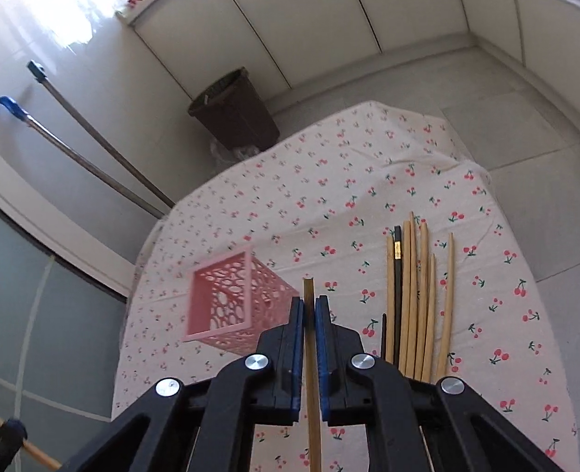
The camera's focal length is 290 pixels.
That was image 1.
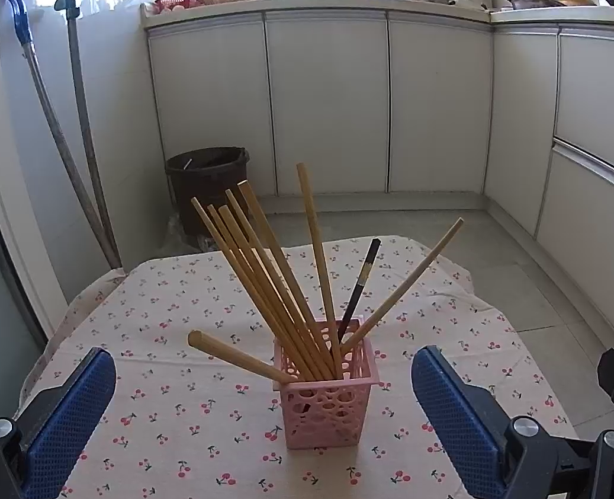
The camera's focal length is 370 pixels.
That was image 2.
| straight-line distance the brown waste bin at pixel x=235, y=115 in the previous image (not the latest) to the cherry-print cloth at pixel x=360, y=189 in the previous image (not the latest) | 703 mm |
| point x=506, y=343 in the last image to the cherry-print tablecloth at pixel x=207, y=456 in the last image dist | 368 mm |
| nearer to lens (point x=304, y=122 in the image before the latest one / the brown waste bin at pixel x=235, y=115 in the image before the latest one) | the brown waste bin at pixel x=235, y=115 in the image before the latest one |
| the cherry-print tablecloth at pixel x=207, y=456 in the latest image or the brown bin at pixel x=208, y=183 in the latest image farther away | the brown bin |
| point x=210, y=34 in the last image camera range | 1007 mm |
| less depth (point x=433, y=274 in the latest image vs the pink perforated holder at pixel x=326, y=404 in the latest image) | the pink perforated holder at pixel x=326, y=404 in the latest image |
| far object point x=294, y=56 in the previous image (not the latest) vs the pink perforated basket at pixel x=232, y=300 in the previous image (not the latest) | point x=294, y=56 in the previous image (not the latest) |
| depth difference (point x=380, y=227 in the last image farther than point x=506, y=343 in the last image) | 857 mm |
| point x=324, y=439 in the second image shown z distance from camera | 293 mm |
